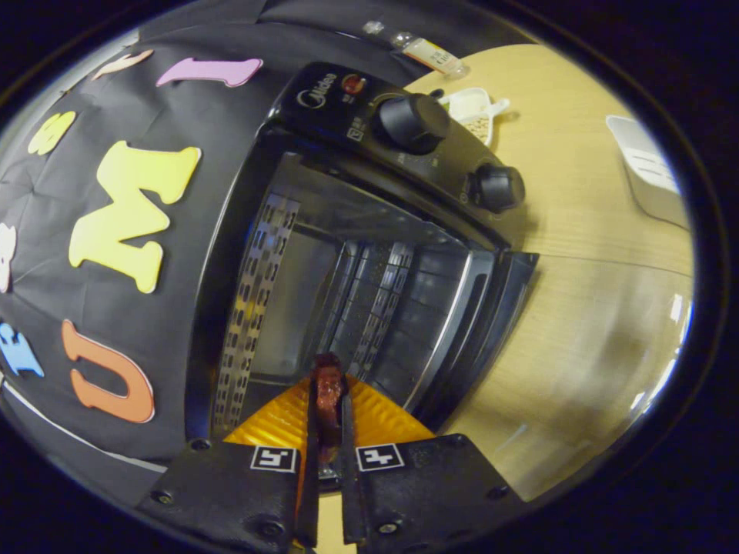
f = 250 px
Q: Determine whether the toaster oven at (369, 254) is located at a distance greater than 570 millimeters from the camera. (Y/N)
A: N
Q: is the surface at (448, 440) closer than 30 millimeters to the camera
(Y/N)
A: N
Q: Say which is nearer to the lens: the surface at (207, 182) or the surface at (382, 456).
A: The surface at (382, 456) is in front.
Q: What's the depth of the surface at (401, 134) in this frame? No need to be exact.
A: 97 millimeters from the camera.
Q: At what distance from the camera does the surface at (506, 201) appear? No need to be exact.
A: About 132 millimeters from the camera.
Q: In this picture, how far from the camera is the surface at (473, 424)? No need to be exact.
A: Its depth is about 154 millimeters.
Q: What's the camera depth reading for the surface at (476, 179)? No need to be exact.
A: The depth is 132 millimeters.
